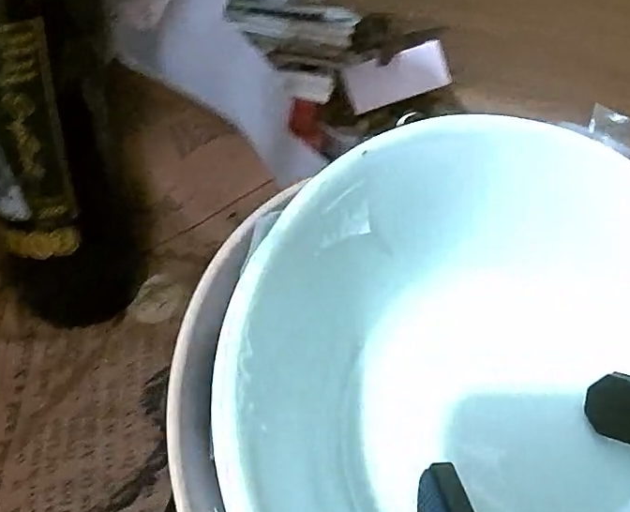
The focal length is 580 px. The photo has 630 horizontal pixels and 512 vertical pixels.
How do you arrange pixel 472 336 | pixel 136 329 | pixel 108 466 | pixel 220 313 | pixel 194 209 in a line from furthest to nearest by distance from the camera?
pixel 194 209, pixel 136 329, pixel 108 466, pixel 472 336, pixel 220 313

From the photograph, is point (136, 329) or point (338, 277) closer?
point (338, 277)

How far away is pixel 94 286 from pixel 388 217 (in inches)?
7.32

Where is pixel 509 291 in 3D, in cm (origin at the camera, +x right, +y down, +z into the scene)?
(5.7, 0.9, 16.2)

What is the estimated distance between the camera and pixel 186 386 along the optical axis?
102 mm

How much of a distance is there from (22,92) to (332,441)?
0.174 meters

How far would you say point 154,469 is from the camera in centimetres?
21.8

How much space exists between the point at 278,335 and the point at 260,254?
0.66 inches

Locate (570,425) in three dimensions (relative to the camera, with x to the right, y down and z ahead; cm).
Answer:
(7.5, 4.8, 15.1)

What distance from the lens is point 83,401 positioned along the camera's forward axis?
0.240 meters

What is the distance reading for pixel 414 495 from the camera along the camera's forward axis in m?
0.137

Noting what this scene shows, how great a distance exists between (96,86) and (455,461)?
7.80 inches

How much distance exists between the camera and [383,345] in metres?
0.151

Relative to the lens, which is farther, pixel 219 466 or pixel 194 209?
pixel 194 209

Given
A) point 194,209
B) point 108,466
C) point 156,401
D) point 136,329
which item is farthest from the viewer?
point 194,209

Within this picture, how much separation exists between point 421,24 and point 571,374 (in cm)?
35.2

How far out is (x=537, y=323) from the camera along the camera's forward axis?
0.161m

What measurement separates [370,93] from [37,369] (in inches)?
10.76

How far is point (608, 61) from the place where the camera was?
452mm

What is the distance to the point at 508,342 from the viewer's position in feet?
0.522

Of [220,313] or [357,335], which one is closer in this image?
[220,313]

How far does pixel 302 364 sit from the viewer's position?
0.404ft

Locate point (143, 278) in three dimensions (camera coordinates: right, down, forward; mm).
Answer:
(-94, 11, 307)
